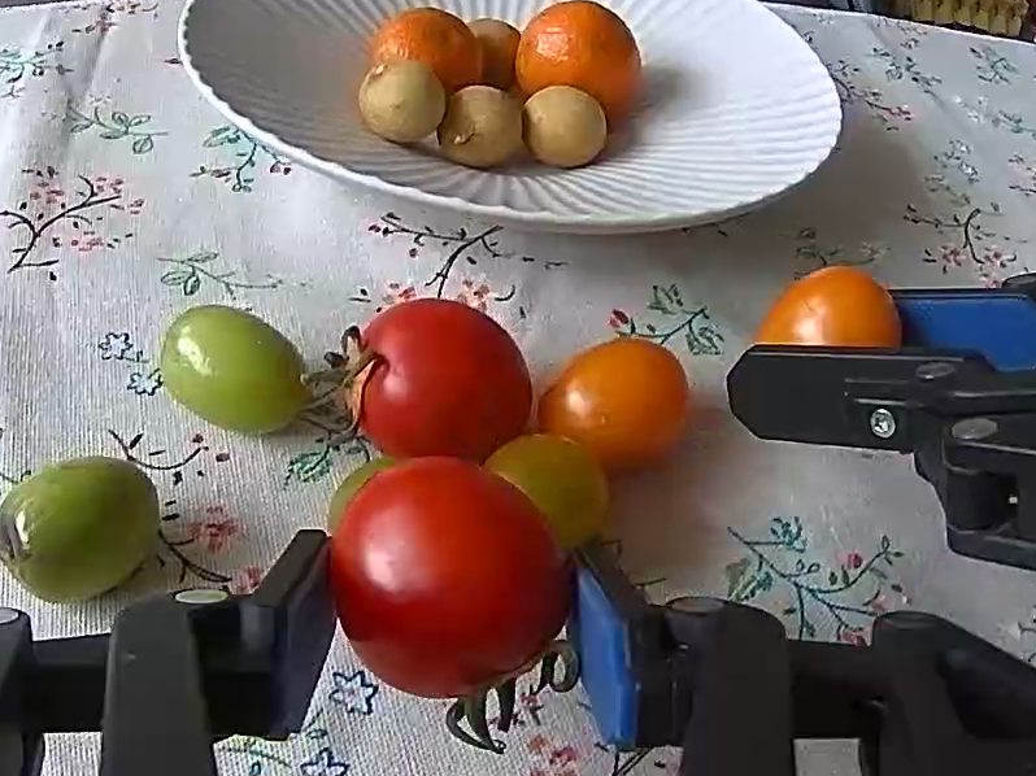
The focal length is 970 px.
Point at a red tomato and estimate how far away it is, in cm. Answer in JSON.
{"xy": [452, 585], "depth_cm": 12.6}
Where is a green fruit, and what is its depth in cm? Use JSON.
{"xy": [77, 527], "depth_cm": 16.6}
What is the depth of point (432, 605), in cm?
12.6
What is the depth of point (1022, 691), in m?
0.072
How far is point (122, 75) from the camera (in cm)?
32.3
